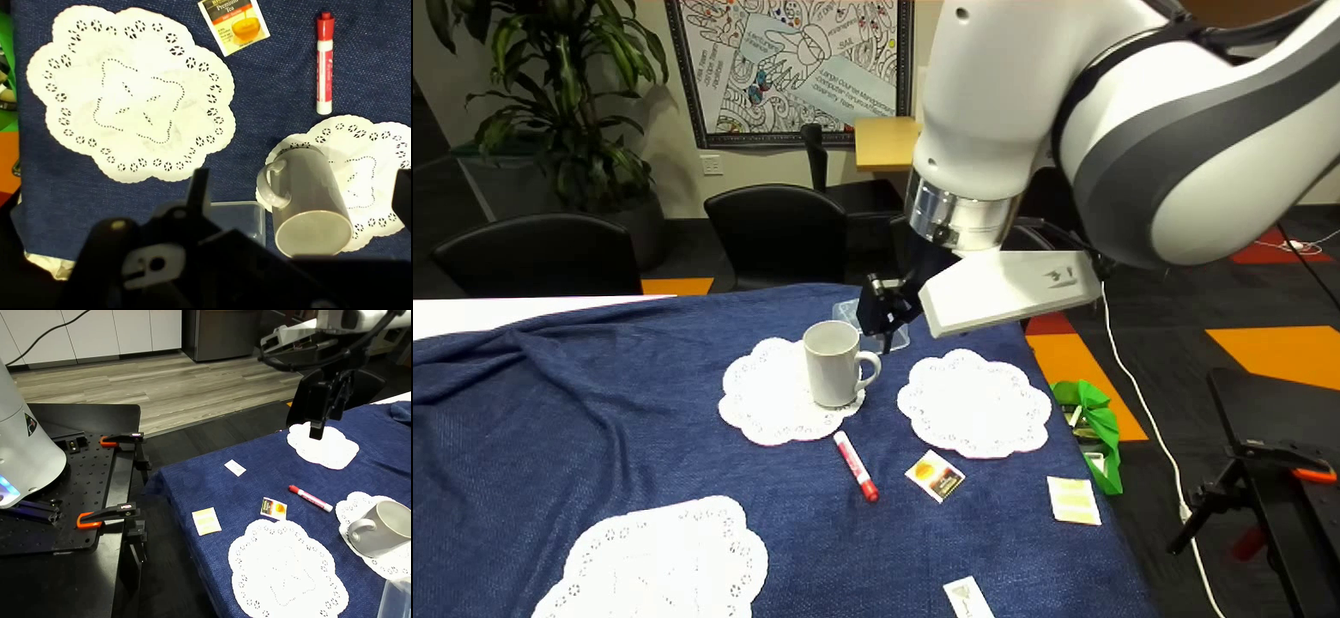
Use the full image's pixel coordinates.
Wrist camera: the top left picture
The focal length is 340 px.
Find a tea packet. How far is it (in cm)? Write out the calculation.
Position in the image: (237, 17)
Edge pixels: (211, 29), (258, 7)
Apparent size = √((258 − 211)² + (29 − 7)²) = 52 px
True size ≈ 5.5 cm
Depth = focal length × true size ÷ apparent size = 340 × 5.5 ÷ 52 = 36.0 cm
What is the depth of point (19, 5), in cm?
35.1
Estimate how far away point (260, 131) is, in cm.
44.3
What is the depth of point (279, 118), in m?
0.431
